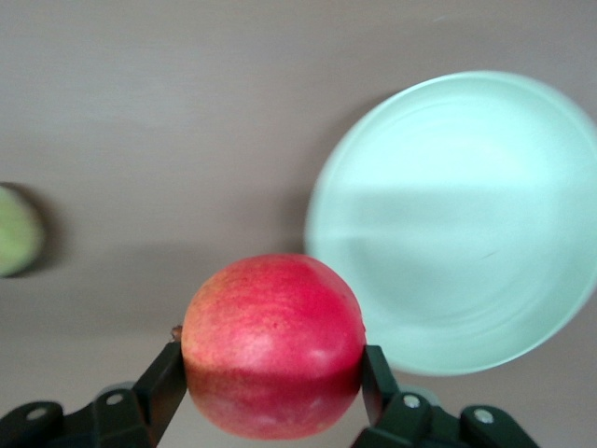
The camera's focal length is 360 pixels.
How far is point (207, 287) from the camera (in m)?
0.145
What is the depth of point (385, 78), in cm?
26.5
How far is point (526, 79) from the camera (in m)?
0.269
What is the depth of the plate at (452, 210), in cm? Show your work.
Actual size ≈ 22.9 cm
Opposite edges: (451, 75), (451, 374)
Apparent size = 374 − 75 = 299 px
Distance = focal length × actual size / apparent size = 360 × 22.9 / 299 = 27.6 cm
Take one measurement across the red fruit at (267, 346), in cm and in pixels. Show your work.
Actual size ≈ 7.0 cm
Opposite edges: (182, 350), (365, 343)
Apparent size = √((365 − 182)² + (350 − 343)²) = 183 px
